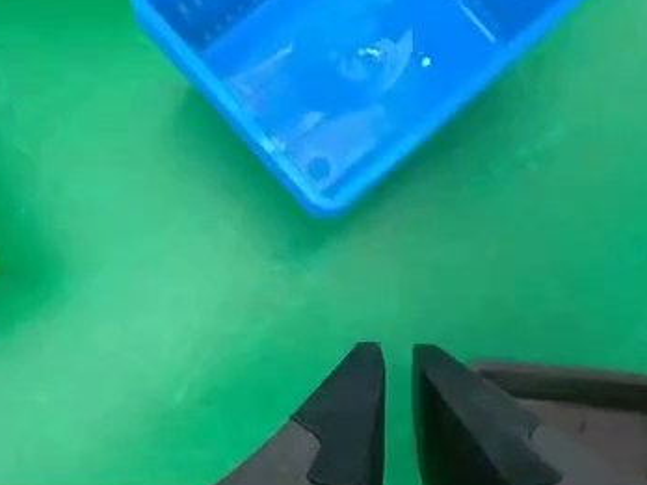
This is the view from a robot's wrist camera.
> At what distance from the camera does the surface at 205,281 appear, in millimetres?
around 280 millimetres
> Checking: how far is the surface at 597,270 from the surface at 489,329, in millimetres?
around 66 millimetres
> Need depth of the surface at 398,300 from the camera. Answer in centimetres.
around 28.8 centimetres
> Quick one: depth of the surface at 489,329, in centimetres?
around 29.1 centimetres
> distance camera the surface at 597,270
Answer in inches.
around 11.9 inches
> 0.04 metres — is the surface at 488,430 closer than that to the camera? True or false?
false
